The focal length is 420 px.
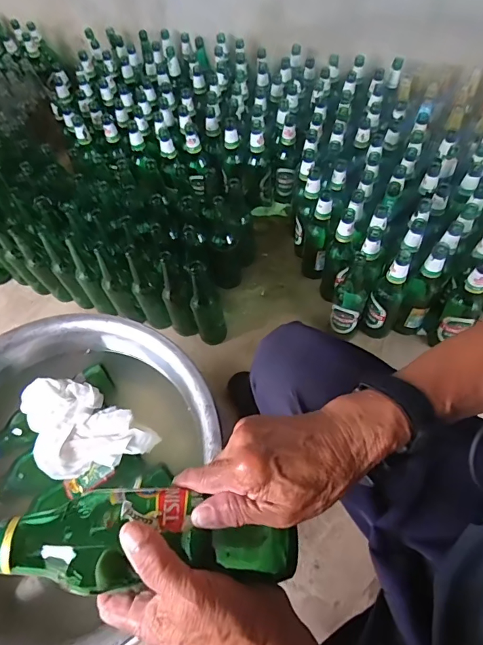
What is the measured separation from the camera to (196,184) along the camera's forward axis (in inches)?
46.67

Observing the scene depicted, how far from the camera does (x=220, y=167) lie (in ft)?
3.91

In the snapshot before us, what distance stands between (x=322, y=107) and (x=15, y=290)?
964 millimetres

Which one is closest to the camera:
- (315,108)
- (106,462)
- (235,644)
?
(235,644)

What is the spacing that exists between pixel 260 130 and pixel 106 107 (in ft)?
1.59

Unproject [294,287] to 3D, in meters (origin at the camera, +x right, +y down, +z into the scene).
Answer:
(0.140, -0.092, 1.103)

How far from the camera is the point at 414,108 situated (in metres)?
1.22

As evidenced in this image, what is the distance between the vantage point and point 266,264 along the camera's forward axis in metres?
1.16

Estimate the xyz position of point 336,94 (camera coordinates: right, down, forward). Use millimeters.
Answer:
(291, -699, 1288)

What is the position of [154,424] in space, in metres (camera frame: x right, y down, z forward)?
(-0.149, 0.174, 0.715)

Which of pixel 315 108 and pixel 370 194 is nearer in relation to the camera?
pixel 370 194

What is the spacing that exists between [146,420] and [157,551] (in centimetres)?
46.0

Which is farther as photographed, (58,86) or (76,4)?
(76,4)

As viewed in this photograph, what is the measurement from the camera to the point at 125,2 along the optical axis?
1.40 meters

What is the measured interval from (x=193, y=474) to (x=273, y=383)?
0.536 feet

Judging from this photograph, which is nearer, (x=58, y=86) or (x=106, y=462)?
(x=106, y=462)

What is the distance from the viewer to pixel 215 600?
259 mm

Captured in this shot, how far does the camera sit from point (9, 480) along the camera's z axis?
24.16 inches

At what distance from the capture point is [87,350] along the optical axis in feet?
2.36

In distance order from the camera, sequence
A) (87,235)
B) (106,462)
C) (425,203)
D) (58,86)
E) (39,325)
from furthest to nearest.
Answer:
(58,86) > (87,235) > (425,203) > (39,325) > (106,462)

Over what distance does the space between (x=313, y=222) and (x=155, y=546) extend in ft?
2.81

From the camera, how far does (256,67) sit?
1.30 m

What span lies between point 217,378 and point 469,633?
69.0cm
